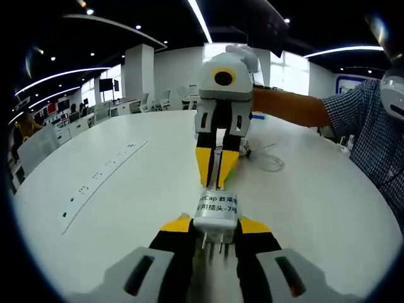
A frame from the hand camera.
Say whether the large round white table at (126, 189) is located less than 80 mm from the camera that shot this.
No
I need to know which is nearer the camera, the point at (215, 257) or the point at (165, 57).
I'd say the point at (215, 257).
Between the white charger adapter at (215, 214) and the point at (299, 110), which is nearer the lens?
It looks like the white charger adapter at (215, 214) is nearer.
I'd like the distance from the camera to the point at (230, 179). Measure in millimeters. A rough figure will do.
The depth is 200 mm.
